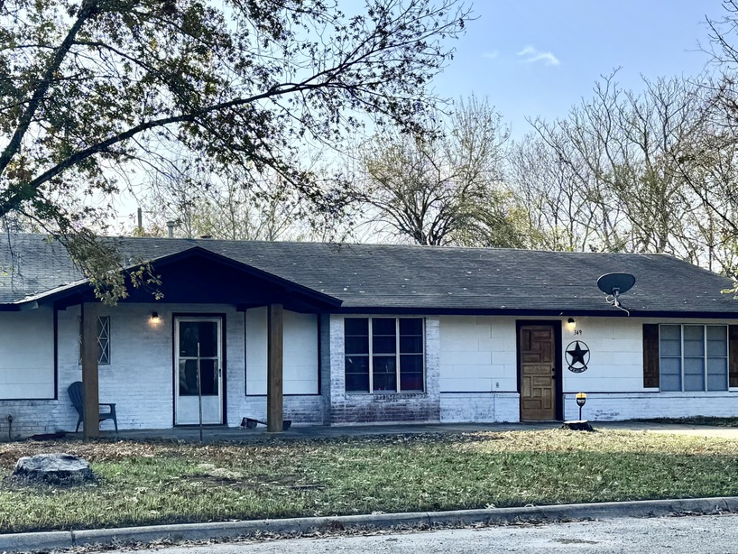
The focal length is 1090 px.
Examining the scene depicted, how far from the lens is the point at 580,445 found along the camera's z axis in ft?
54.8

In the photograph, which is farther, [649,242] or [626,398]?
[649,242]

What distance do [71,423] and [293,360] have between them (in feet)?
14.3

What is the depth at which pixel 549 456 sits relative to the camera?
1478 centimetres

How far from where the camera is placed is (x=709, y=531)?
9.34 m

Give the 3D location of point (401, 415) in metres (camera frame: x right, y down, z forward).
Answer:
(0.64, 2.71, 21.31)

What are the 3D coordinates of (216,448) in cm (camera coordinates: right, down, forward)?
(-223, 250, 1573)

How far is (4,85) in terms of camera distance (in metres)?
14.2

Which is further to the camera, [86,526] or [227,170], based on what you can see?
[227,170]

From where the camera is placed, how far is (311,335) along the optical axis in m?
21.3

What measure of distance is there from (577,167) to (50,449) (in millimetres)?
31095

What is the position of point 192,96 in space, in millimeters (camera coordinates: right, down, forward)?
(-2528, -2567, 15748)

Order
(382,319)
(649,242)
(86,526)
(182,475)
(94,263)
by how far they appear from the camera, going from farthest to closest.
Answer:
(649,242), (382,319), (94,263), (182,475), (86,526)

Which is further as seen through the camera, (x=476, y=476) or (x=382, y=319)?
(x=382, y=319)

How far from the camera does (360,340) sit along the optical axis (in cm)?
2129

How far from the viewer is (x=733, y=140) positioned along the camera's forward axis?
15.4 metres

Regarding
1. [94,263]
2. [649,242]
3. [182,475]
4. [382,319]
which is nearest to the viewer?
[182,475]

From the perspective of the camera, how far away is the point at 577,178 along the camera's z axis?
4319cm

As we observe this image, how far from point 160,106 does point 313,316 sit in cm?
653

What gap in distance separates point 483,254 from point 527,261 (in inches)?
42.1

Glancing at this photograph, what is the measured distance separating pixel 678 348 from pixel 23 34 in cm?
1506

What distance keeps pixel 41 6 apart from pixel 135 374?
22.7 feet

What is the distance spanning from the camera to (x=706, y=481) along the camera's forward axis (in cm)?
1196
